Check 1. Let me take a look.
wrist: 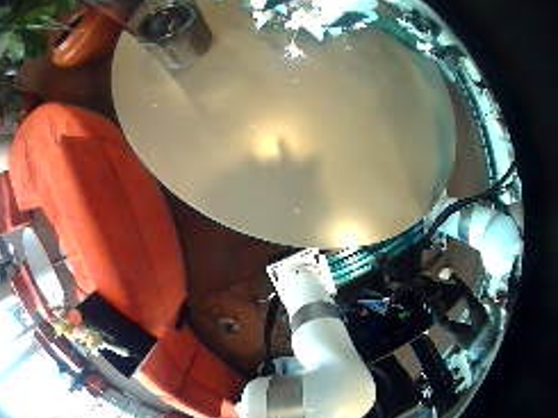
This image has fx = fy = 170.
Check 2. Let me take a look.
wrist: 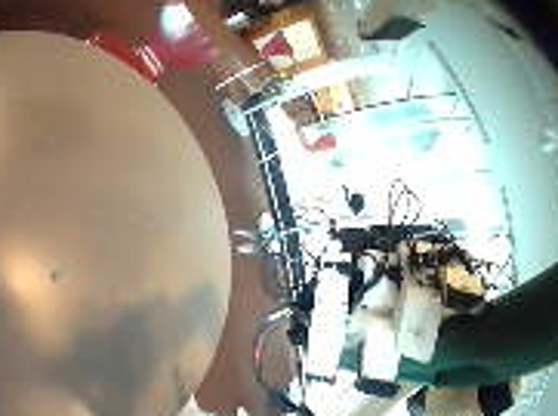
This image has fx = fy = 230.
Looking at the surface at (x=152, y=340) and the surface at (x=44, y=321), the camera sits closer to the surface at (x=44, y=321).
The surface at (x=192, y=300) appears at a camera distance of 0.451m.
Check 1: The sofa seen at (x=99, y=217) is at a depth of 0.401m.
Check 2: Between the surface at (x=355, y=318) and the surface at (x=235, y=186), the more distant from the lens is the surface at (x=235, y=186).
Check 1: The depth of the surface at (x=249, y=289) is 1.092m.
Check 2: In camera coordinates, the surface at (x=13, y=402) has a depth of 0.079m.
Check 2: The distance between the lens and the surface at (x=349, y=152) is 4.514m.
